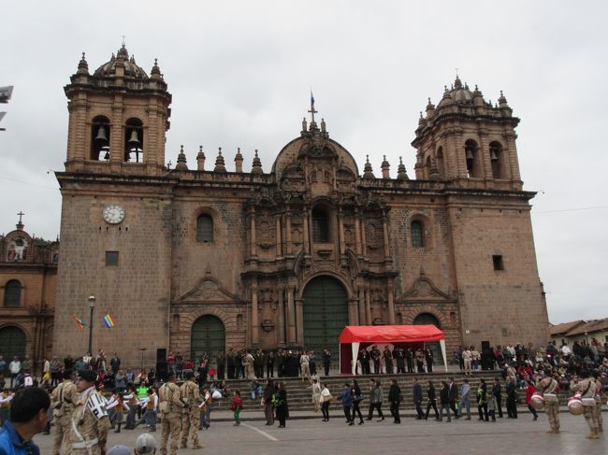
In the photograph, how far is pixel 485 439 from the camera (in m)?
13.5

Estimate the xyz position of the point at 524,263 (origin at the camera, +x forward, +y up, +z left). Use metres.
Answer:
(34.53, -2.15, -12.96)

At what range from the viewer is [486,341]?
30.8m

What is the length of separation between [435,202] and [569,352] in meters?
10.9

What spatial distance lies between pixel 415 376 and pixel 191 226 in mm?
14050

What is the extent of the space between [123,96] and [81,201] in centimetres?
645

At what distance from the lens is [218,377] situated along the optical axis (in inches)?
995

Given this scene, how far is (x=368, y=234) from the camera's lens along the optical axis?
33625 mm

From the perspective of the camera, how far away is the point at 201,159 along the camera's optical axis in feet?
108

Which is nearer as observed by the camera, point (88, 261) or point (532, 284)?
point (88, 261)

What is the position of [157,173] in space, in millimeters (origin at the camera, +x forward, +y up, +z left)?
(31359, 2899, 7822)

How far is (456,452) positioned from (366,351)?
48.9ft

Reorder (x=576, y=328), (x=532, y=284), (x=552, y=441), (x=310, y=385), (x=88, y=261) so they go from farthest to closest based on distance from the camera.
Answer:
(x=576, y=328), (x=532, y=284), (x=88, y=261), (x=310, y=385), (x=552, y=441)

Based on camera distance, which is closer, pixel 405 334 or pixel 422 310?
pixel 405 334

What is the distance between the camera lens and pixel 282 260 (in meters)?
31.6

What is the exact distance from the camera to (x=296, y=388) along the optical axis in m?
24.0

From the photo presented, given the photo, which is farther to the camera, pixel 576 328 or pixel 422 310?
pixel 576 328

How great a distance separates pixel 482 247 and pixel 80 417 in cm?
3019

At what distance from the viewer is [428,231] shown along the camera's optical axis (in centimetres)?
3456

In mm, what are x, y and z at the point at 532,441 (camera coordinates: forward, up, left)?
(12969, -4733, -5053)

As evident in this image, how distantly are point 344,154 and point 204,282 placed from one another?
11163 mm

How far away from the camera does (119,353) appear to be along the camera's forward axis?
28.0 meters

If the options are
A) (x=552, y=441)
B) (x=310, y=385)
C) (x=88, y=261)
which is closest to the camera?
(x=552, y=441)
